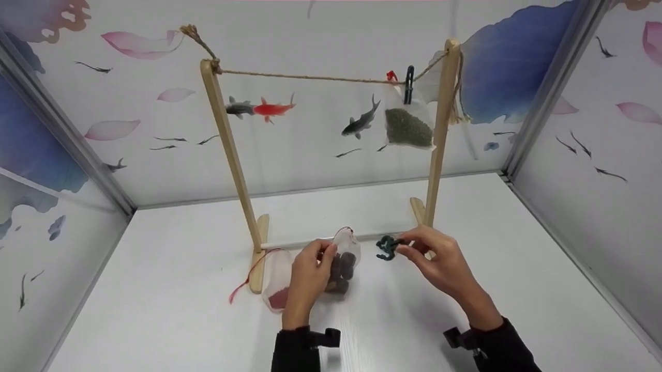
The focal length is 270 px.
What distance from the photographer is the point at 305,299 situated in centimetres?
45.5

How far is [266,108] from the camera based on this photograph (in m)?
0.701

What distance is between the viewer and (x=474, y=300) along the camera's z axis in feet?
1.352

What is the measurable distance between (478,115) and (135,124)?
2.945 feet

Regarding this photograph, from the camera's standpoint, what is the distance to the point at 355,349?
0.516 metres

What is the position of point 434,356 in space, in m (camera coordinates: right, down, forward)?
(0.198, 0.313, 0.502)

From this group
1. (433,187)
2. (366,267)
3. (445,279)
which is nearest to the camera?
(445,279)

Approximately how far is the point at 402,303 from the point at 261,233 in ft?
1.246

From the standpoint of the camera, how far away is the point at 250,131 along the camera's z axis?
73.6 cm

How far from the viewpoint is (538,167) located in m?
0.785

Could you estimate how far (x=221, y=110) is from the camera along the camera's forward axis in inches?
15.76

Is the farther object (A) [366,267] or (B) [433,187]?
(A) [366,267]

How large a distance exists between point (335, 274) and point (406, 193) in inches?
15.00

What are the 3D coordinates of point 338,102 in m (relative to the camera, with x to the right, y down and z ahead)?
(0.032, -0.215, 0.713)

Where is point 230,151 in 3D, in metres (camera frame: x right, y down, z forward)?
(-0.157, -0.056, 0.452)

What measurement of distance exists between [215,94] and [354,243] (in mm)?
360

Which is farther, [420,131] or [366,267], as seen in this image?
[366,267]

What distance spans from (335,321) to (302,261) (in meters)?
0.163

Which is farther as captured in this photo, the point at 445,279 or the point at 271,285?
the point at 271,285

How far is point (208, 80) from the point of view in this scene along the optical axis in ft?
1.195

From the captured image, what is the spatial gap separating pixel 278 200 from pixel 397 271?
38.4 cm

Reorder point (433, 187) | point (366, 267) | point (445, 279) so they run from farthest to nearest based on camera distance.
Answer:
point (366, 267)
point (433, 187)
point (445, 279)

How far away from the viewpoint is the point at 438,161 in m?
0.518
